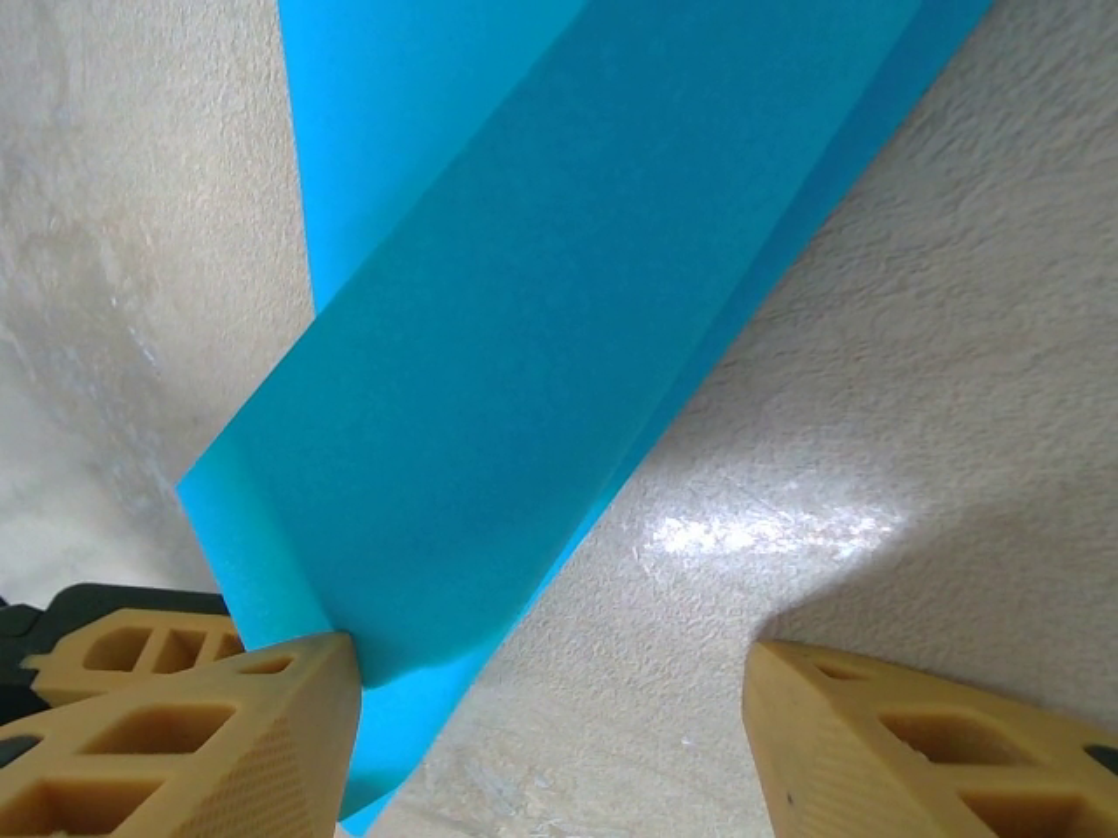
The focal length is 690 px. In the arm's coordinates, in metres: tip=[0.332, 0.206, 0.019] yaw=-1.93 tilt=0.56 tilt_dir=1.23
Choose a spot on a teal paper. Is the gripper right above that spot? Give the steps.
Teal paper: pixel (451, 423)
Where the gripper would land: (602, 610)
Offset right in the picture ≈ -0.012 m
Offset up in the picture ≈ 0.035 m
Picture right, in the arm's axes = (cos(yaw), sin(yaw)) = (cos(-1.93), sin(-1.93)) = (-0.352, -0.936)
Picture up, in the arm's axes = (-sin(yaw), cos(yaw)) = (0.936, -0.352)
Move = offset right * picture right + offset up * picture up = -0.012 * (-0.352, -0.936) + 0.035 * (0.936, -0.352) = (0.037, -0.001) m
Target = tip + move = (0.332, 0.206) + (0.037, -0.001) = (0.369, 0.205) m
Length of the move = sqrt(0.037^2 + (-0.001)^2) = 0.037 m
Lined up (within 0.02 m)? 0.037 >= 0.02, so no
